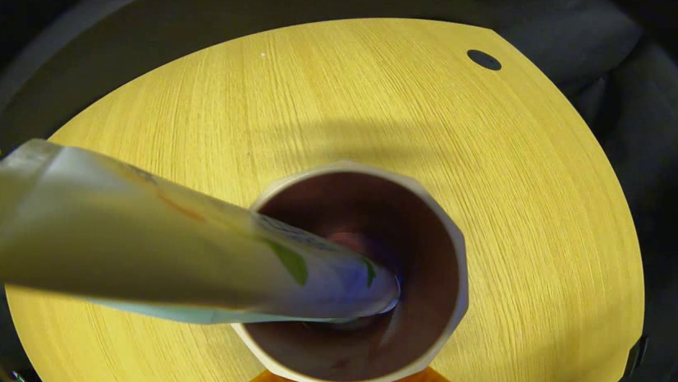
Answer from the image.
Camera-wise, point [515, 313] or point [239, 97], which is closer? Return JSON.
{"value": "point [515, 313]"}
Point [276, 118] vs point [441, 48], which is nearer the lens? Return JSON.
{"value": "point [276, 118]"}
Please compute the straight-line distance between point [515, 313] and point [276, 118]. I need it in millimeters. Roughly is fine. Return JSON.
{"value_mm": 280}
Estimate the distance from the camera to point [139, 152]. I need it in millimeters. Roughly is fine. Return JSON.
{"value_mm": 211}
please estimate depth for point [199, 121]
I need it in millimeters. Roughly is fine. Return JSON.
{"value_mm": 222}
Compute the depth of point [226, 144] in camera coordinates. I need it in millimeters. Roughly is fine. Return JSON.
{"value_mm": 212}
Distance, point [199, 121] to point [239, 97]? I need it in millimeters. Roughly is fine. Return JSON.
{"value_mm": 45}
Find the distance between point [139, 152] and point [441, 48]. I need it in millimeters. Roughly is fine. Return JSON.
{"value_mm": 357}
